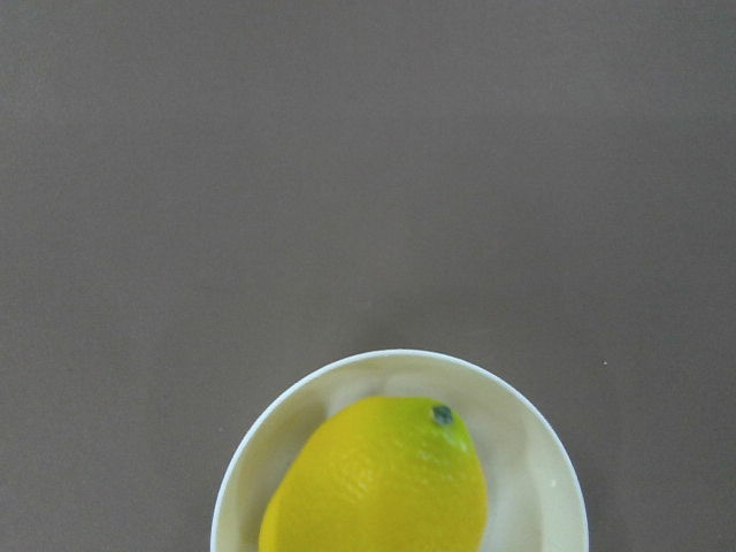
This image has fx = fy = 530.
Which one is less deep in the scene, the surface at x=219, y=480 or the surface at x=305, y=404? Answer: The surface at x=305, y=404.
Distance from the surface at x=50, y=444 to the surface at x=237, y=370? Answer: 78 millimetres.
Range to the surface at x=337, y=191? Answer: 225 millimetres.
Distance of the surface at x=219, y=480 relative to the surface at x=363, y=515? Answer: 85 millimetres.
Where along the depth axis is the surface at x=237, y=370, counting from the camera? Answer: 217 millimetres.
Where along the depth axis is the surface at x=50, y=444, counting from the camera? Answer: 211 millimetres.
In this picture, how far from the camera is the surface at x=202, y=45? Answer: 228 millimetres.
